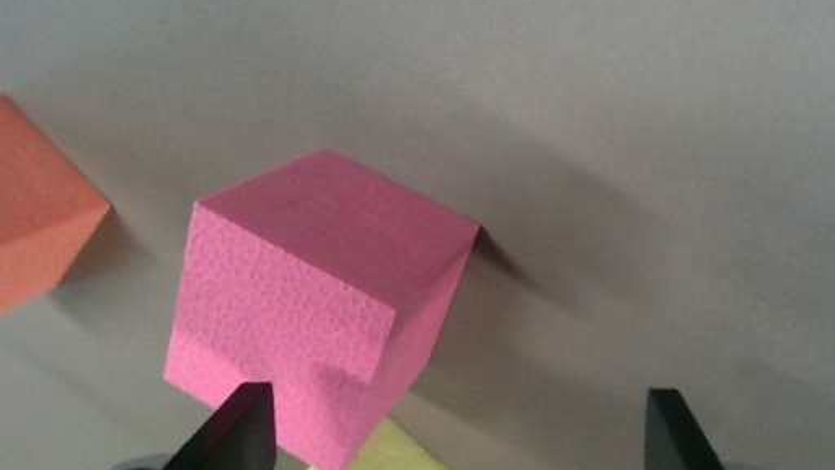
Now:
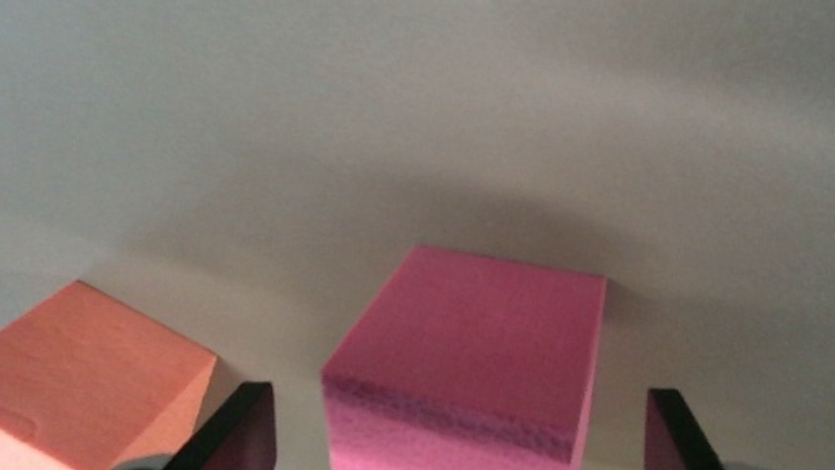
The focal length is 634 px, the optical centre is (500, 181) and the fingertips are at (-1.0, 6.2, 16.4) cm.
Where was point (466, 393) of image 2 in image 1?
[316, 257]
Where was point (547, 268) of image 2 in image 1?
[433, 201]
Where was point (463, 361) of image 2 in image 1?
[325, 237]
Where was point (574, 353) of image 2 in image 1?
[427, 264]
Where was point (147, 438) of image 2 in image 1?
[16, 251]
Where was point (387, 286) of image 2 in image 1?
[284, 166]
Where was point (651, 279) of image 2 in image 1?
[519, 238]
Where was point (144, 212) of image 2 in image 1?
[86, 47]
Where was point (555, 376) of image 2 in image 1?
[400, 272]
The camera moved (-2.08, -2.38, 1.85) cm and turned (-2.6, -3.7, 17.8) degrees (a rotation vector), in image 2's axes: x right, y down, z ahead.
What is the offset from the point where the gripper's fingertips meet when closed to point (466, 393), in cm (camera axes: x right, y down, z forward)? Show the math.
In image 1: (316, 257)
Lens distortion: small
With the camera's turn undone = (316, 257) rotated by (2.6, 3.7, -17.8) degrees = (387, 273)
Disparity in y = 273 - 393 = -120 px
Pixels from centre = 273 - 181 = 92 px
Depth = (focal length * move down - pixels from centre * move ahead) / disparity = (634 * (-2.38) - 92 * 1.85) / (-120) = (-1508.92 - 170.2) / (-120) = -1679.12 / (-120) = 14.0 cm
Right of the camera = (x - centre x) * depth / focal length = (466 - 500) * 14.0 / 634 = -0.8 cm
Down from the camera = (y - centre y) * depth / focal length = (393 - 181) * 14.0 / 634 = 4.7 cm
From the fingertips = (right, down, depth) - fingertips = (-0.8, 4.7, 14.0) - (-1.0, 6.2, 16.4) = (0.2, -1.5, -2.4) cm
Between the fingers? maybe
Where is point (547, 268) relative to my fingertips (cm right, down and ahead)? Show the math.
In image 1: (433, 201)
Lens distortion: small
With the camera's turn undone = (433, 201) rotated by (2.6, 3.7, -17.8) degrees = (478, 186)
Disparity in y = 186 - 268 = -82 px
Pixels from centre = 186 - 181 = 5 px
Depth = (focal length * move down - pixels from centre * move ahead) / disparity = (634 * (-2.38) - 5 * 1.85) / (-82) = (-1508.92 - 9.25) / (-82) = -1518.17 / (-82) = 18.5 cm
Right of the camera = (x - centre x) * depth / focal length = (547 - 500) * 18.5 / 634 = 1.4 cm
Down from the camera = (y - centre y) * depth / focal length = (268 - 181) * 18.5 / 634 = 2.5 cm
From the fingertips = (right, down, depth) - fingertips = (1.4, 2.5, 18.5) - (-1.0, 6.2, 16.4) = (2.4, -3.7, 2.1) cm
Between the fingers? no
